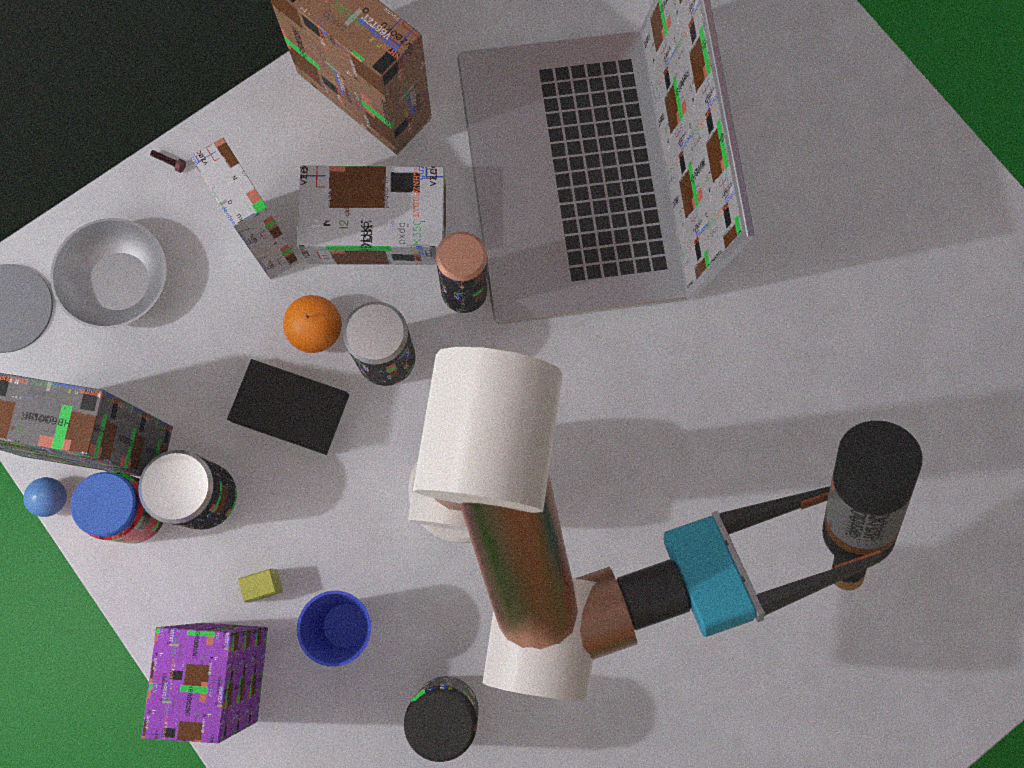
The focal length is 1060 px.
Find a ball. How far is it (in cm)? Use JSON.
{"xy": [45, 497], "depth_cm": 111.5}
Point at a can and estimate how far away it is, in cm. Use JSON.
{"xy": [462, 271], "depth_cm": 107.6}
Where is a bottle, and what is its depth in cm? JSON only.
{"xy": [869, 492], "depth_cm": 77.5}
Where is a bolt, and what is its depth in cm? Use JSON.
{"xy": [170, 161], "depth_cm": 122.3}
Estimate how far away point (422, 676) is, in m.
1.127
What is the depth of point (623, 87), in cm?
125.0
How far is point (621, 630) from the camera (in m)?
0.843
